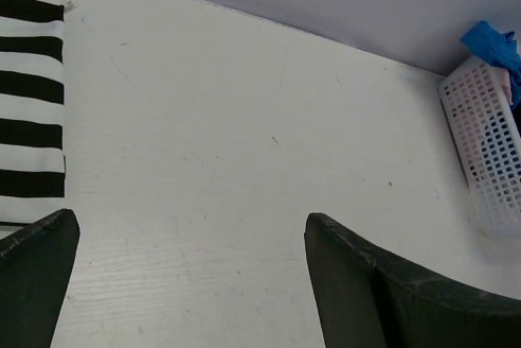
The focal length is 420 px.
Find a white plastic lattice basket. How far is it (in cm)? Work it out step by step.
Location: (502, 181)
Endpoints: (466, 61), (519, 238)
Size in pixels = sqrt((519 - 466)**2 + (238 - 61)**2) = 185 px
Real size ~ 28.6 cm
Depth = focal length * real size / size in pixels = 420 * 28.6 / 185 = 64.9 cm
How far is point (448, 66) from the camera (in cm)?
75.3
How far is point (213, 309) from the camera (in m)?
0.378
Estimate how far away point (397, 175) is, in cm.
59.1
